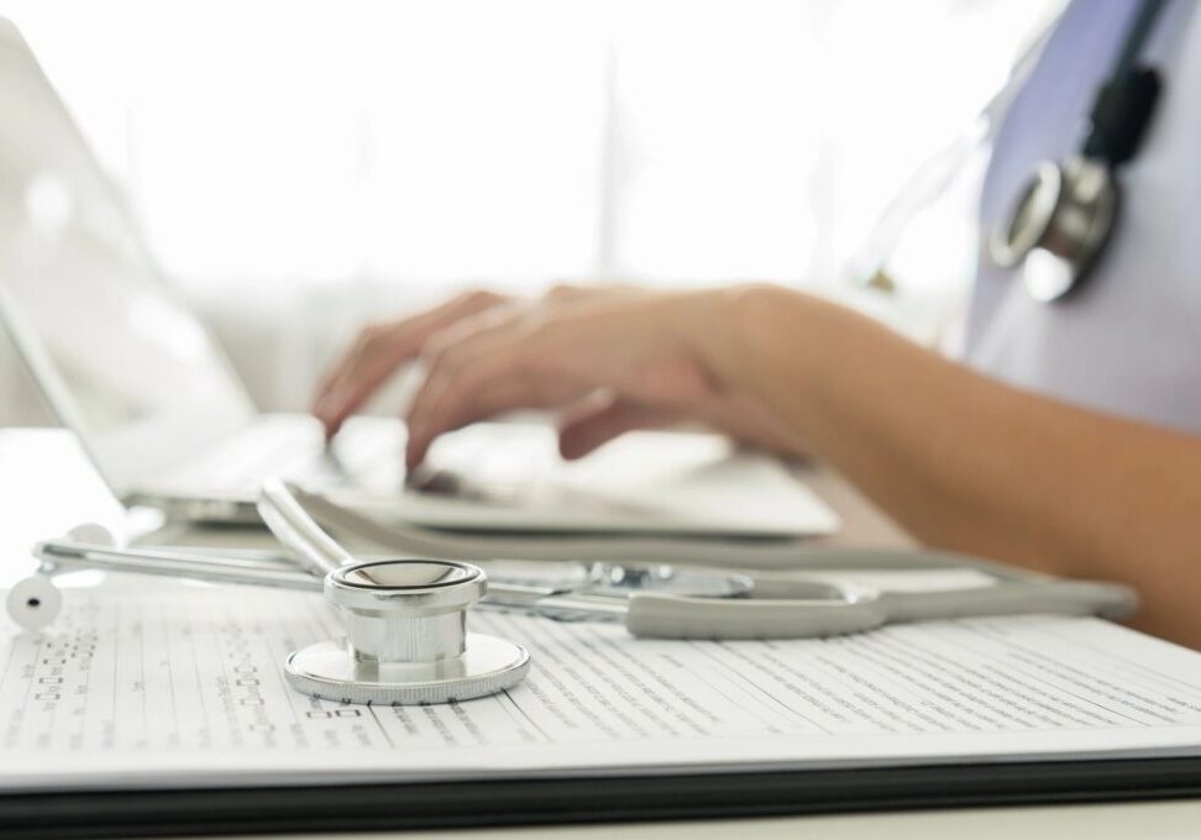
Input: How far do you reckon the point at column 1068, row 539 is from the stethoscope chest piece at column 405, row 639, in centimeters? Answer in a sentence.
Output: The stethoscope chest piece at column 405, row 639 lies at a distance from the point at column 1068, row 539 of about 20.9 cm.
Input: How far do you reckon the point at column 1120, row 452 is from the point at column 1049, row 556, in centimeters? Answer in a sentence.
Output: The point at column 1049, row 556 lies at a distance from the point at column 1120, row 452 of about 3.3 cm.
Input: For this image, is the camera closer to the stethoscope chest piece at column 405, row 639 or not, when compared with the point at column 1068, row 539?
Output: yes
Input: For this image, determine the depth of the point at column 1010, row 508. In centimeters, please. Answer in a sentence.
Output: The range from the camera to the point at column 1010, row 508 is 51.7 cm.
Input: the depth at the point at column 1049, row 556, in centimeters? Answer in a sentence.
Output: The distance from the camera to the point at column 1049, row 556 is 50.6 cm.
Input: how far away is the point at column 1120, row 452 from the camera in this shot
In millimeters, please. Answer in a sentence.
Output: The point at column 1120, row 452 sits 509 mm from the camera.
